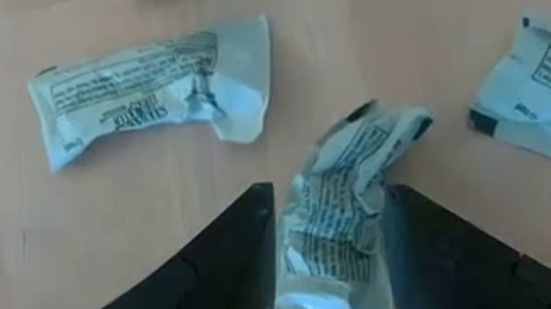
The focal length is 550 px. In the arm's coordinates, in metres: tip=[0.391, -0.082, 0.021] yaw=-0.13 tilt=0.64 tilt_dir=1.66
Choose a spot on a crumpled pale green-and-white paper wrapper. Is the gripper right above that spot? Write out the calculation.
Crumpled pale green-and-white paper wrapper: pixel (339, 218)
Spot straight below the gripper: (333, 209)
Gap right in the picture ≈ 0.001 m
Gap up in the picture ≈ -0.002 m
Picture right, in the arm's axes = (cos(yaw), sin(yaw)) = (cos(-0.13), sin(-0.13)) = (0.992, -0.130)
Picture up, in the arm's axes = (-sin(yaw), cos(yaw)) = (0.130, 0.992)
Move = gap right × picture right + gap up × picture up = 0.001 × (0.992, -0.130) + (-0.002) × (0.130, 0.992) = (0.001, -0.002) m
New position = tip + move = (0.391, -0.082) + (0.001, -0.002) = (0.392, -0.084) m
Distance to move = √(0.001² + (-0.002)²) = 0.002 m
Lined up (within 0.02 m)? 0.002 < 0.02, so yes
